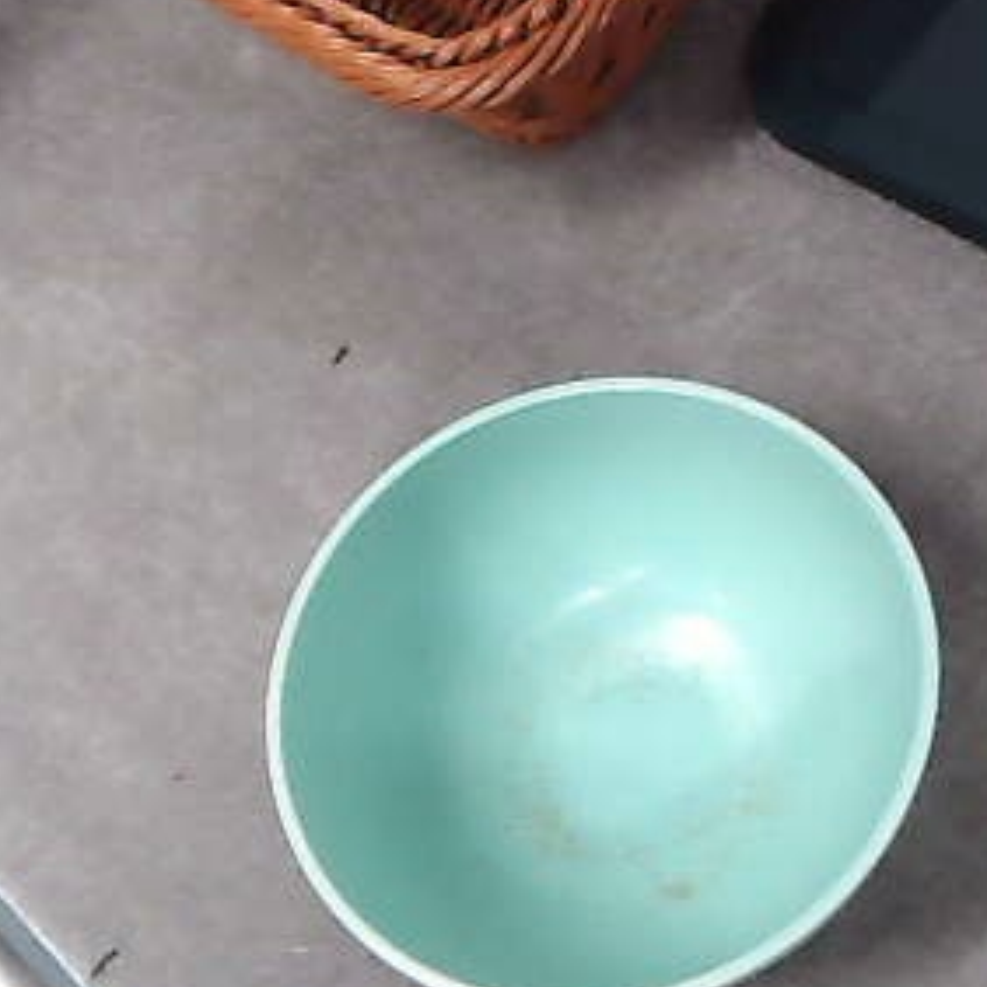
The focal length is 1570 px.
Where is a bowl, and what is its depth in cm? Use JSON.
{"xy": [607, 666], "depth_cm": 33.4}
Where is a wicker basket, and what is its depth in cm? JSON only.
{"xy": [512, 40], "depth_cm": 32.2}
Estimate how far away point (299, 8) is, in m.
0.347
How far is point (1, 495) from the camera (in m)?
0.414
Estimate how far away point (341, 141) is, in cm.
41.0
